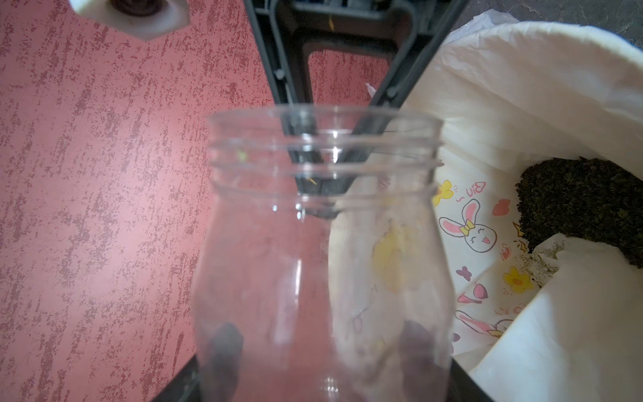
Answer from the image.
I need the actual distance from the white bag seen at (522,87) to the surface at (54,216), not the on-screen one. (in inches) 23.4in
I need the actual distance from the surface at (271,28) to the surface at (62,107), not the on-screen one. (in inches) 20.4in
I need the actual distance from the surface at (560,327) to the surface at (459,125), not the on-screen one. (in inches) 7.1in
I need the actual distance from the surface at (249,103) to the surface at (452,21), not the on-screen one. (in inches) 19.8in
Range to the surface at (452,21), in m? 0.057m
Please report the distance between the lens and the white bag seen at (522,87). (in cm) 15.6cm
